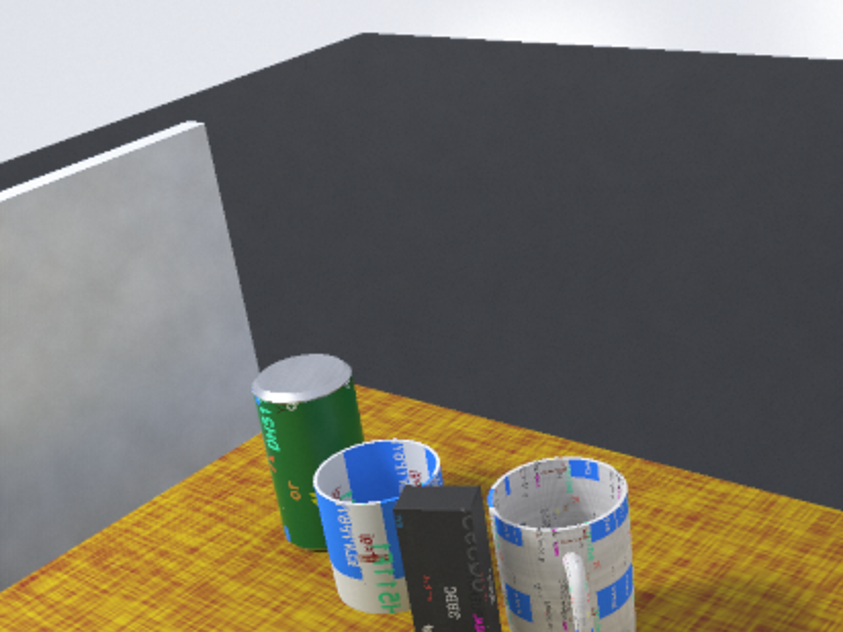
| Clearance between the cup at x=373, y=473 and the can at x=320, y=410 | 12 millimetres |
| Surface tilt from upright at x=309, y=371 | 90° |
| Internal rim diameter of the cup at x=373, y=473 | 76 millimetres |
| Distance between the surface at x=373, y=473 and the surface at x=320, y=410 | 56 millimetres |
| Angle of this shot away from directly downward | 67° |
